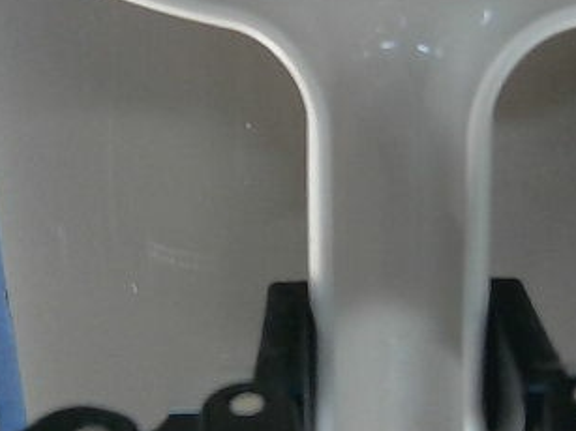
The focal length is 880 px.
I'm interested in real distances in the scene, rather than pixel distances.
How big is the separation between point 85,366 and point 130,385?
0.54 inches

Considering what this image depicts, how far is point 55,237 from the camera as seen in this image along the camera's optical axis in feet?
0.797

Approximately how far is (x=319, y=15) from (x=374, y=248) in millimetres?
42

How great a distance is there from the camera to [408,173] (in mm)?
151

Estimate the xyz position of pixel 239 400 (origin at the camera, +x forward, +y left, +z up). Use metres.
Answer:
(0.113, 0.006, -0.023)

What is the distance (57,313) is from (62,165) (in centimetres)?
4.4

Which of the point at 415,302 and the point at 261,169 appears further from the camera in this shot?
the point at 261,169

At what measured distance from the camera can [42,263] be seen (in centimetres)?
24.7

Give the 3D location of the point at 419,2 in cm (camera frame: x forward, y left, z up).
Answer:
(15.0, -2.3, 3.7)

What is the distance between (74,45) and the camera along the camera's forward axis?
0.725 feet

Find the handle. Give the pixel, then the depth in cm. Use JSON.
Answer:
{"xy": [398, 306], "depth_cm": 15.4}

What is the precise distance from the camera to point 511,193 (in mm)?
219

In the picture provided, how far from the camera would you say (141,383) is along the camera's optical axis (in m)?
0.257

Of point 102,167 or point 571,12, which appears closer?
point 571,12

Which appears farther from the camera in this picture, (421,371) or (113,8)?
(113,8)

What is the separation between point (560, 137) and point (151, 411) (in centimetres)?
13.8

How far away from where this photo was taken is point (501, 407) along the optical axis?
0.459ft

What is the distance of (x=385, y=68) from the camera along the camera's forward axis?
5.92 inches
